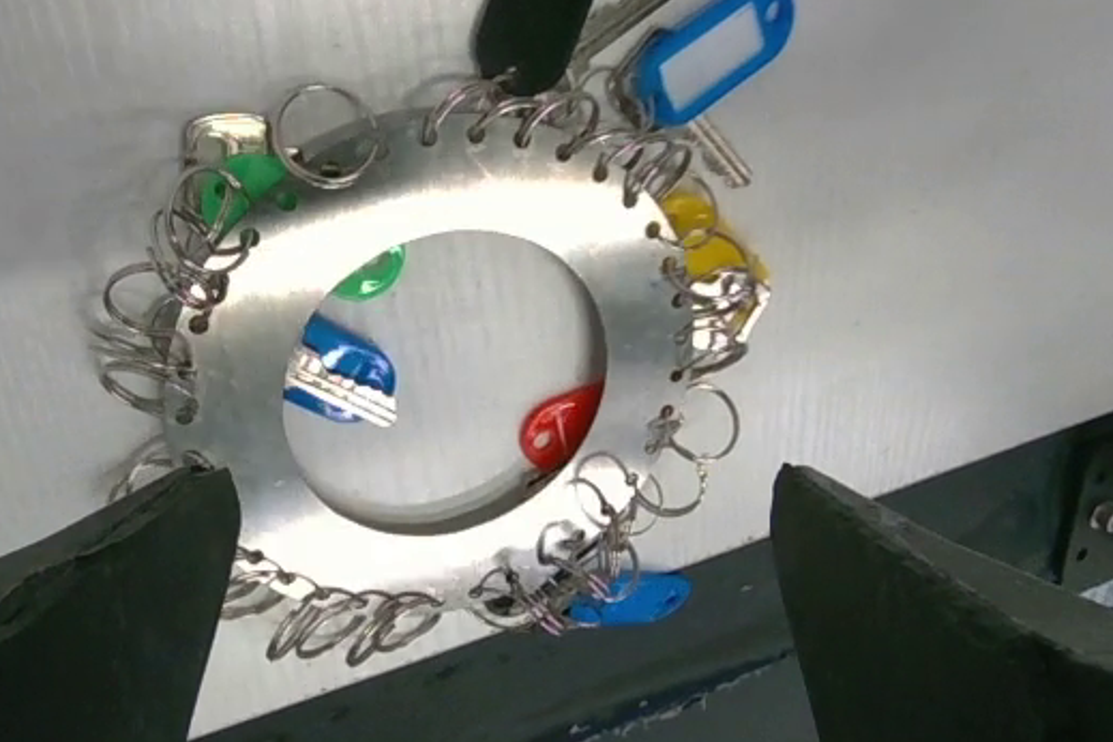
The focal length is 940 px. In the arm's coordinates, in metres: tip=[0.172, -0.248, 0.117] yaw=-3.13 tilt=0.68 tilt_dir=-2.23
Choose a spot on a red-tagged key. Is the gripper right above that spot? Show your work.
Red-tagged key: pixel (554, 429)
Spot straight below the gripper: (333, 326)
Gap right in the picture: about 0.062 m
Gap up in the picture: about -0.040 m
Picture right, in the arm's axes = (cos(yaw), sin(yaw)) = (cos(-3.13), sin(-3.13)) = (-1.000, -0.012)
Picture up, in the arm's axes = (-sin(yaw), cos(yaw)) = (0.012, -1.000)
Move = gap right * picture right + gap up * picture up = 0.062 * (-1.000, -0.012) + (-0.040) * (0.012, -1.000) = (-0.062, 0.039) m
Goal = tip + move = (0.172, -0.248) + (-0.062, 0.039) = (0.110, -0.209) m
Distance to move = sqrt((-0.062)^2 + 0.039^2) = 0.073 m
Lined up (within 0.02 m)? 0.073 >= 0.02, so no
